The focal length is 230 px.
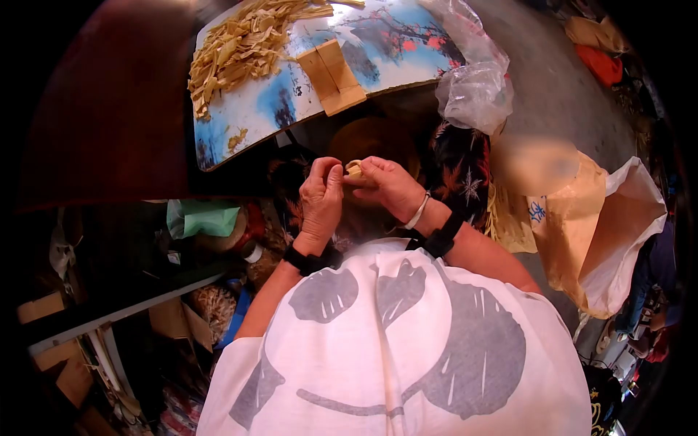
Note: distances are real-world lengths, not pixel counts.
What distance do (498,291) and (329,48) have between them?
1.355 ft

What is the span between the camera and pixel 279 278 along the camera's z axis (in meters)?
0.322

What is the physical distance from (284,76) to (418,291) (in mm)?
436

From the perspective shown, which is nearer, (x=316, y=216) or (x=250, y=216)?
(x=316, y=216)

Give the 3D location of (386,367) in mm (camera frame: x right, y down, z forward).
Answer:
(27, 94, 140)

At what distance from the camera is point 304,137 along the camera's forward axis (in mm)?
788

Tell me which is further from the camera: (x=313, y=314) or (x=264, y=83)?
(x=264, y=83)

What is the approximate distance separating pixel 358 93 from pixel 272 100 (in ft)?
0.544

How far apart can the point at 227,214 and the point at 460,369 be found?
777 millimetres

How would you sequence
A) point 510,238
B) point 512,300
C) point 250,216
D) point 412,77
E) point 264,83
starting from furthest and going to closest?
1. point 250,216
2. point 510,238
3. point 264,83
4. point 412,77
5. point 512,300

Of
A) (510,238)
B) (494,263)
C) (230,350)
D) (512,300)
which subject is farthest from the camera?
(510,238)

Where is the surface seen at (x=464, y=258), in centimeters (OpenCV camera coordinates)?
(16.6, 3.0, 29.1)

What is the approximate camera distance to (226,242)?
78.8cm

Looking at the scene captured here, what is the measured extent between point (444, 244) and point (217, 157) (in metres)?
0.451

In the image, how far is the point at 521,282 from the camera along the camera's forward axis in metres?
0.247

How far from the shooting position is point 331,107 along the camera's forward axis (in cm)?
32.7

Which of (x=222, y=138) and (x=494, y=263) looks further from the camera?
(x=222, y=138)

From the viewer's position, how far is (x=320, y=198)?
31.9cm

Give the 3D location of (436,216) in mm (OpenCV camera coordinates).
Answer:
(121, -30, 294)

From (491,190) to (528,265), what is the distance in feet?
1.368

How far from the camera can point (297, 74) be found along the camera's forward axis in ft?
1.115

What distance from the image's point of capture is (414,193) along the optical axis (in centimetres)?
30.0

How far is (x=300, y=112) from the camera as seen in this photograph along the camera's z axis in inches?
13.72
